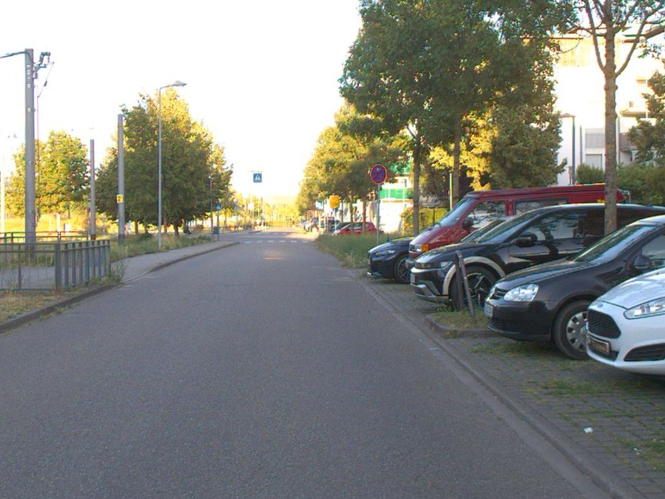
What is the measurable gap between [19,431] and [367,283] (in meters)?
16.9

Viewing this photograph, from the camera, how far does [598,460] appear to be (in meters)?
6.62

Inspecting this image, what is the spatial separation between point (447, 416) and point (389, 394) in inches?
41.5

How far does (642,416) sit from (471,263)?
835 centimetres

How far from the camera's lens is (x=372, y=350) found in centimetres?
1204

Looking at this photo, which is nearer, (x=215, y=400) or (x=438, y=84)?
(x=215, y=400)

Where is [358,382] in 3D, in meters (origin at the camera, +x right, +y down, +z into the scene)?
(0.24, 1.19, 9.57)

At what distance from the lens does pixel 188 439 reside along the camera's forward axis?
7128 mm

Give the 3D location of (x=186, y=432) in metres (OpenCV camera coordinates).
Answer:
(-1.03, 1.23, 7.22)

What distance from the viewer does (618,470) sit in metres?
6.30

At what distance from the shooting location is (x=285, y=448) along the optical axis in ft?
22.4

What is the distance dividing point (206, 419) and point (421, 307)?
9.93 m

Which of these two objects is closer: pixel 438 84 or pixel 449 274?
pixel 449 274

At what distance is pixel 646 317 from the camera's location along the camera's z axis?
28.5 feet

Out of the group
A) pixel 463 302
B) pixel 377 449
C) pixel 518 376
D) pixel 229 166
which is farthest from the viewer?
pixel 229 166

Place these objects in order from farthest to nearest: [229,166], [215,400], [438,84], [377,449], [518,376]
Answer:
[229,166], [438,84], [518,376], [215,400], [377,449]

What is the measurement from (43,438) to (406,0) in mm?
20525

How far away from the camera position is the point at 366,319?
51.4ft

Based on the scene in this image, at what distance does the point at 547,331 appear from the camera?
436 inches

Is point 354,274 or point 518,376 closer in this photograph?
point 518,376

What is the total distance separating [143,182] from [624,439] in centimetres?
5532

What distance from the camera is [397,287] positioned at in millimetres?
22042

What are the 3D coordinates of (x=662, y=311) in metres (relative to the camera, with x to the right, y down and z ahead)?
(2.77, 0.50, 8.72)
